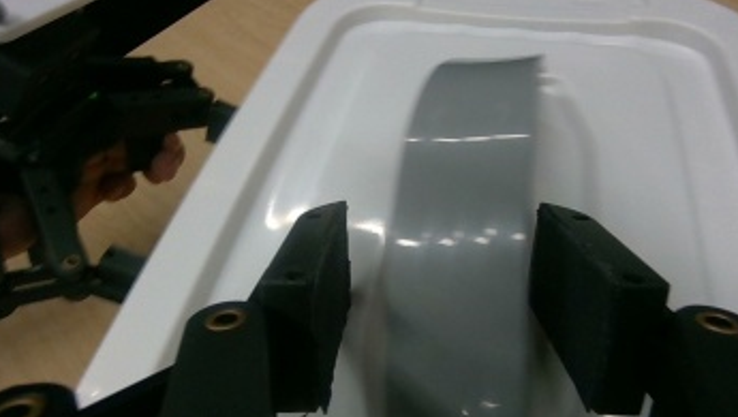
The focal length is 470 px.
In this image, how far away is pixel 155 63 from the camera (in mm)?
239

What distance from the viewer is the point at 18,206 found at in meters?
0.184

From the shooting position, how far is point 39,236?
17.6cm

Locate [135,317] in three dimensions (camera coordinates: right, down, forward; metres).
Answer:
(-0.073, 0.035, 0.150)

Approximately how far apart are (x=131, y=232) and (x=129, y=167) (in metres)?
0.104

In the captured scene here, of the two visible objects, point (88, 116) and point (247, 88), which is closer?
point (88, 116)

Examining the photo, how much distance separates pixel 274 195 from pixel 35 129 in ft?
0.309

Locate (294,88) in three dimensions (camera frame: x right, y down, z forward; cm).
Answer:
(-3.3, -5.4, 21.4)

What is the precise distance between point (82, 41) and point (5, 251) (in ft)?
0.277

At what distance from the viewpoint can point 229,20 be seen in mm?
506

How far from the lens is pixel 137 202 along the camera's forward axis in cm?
35.9

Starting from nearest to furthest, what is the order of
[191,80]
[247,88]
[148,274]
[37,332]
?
1. [148,274]
2. [191,80]
3. [37,332]
4. [247,88]

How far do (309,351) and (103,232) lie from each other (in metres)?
0.329

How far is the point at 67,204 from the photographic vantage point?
180 mm

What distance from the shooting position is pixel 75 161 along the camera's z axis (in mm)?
201

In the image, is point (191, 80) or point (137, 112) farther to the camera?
point (191, 80)

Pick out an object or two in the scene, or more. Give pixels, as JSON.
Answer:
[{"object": "grey strap handle", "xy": [465, 232]}, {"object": "lid", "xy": [689, 125]}]

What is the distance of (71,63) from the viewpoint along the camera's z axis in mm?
188
